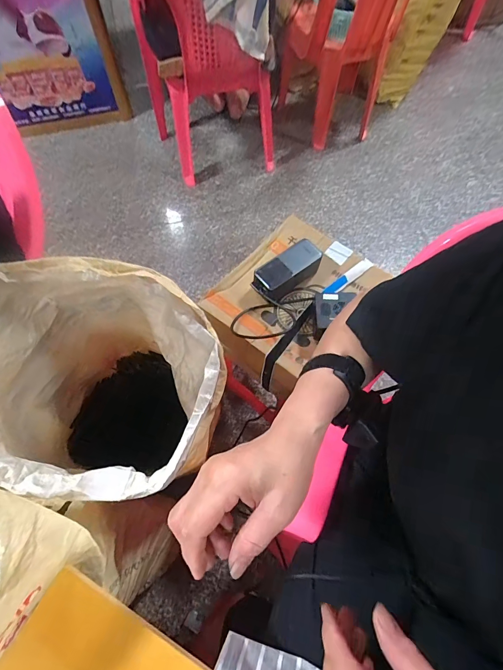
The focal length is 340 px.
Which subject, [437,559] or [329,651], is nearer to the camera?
[329,651]

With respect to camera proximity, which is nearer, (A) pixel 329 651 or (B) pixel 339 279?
(A) pixel 329 651

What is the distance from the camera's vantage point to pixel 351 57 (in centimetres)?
141.6

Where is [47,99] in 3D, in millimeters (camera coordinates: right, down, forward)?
(-817, -909, 1453)

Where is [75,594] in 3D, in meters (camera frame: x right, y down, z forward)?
(-0.185, 0.277, 0.317)

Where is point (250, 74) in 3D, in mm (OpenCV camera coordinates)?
(-6, -784, 1151)

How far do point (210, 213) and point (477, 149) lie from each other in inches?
45.70

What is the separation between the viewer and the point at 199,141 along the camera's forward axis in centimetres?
153.8

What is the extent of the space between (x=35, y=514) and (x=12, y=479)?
0.082 meters

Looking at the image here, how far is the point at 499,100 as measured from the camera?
5.606 ft

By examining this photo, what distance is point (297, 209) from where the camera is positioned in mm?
1333

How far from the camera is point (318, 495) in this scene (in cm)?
40.3

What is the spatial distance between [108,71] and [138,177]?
1.388ft

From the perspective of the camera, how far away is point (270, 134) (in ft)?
4.573

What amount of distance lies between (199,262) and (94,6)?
0.904 meters

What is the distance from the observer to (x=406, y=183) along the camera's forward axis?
1.412m

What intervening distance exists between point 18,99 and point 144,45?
64.5 cm

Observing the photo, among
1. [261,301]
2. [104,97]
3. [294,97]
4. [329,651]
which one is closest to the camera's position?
[329,651]

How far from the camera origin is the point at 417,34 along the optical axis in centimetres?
147.8

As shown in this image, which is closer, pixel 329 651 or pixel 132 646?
pixel 329 651

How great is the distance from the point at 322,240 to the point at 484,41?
1978 millimetres

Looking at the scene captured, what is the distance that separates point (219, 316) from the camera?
2.043 feet

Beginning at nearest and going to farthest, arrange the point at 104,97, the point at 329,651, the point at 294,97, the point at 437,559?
the point at 329,651 < the point at 437,559 < the point at 104,97 < the point at 294,97
